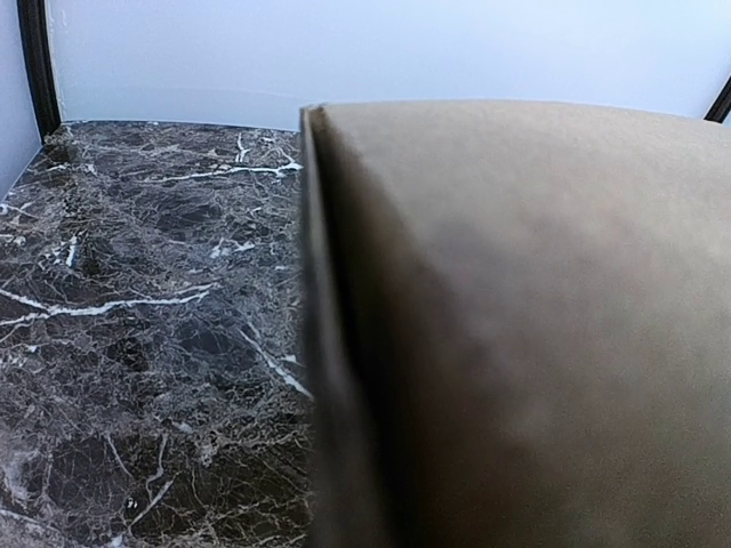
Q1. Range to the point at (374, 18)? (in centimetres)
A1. 43.5cm

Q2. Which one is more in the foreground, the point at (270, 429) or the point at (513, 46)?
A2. the point at (270, 429)

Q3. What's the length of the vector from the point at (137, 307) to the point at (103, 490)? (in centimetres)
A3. 15.2cm

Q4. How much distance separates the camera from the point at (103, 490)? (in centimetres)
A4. 19.7cm

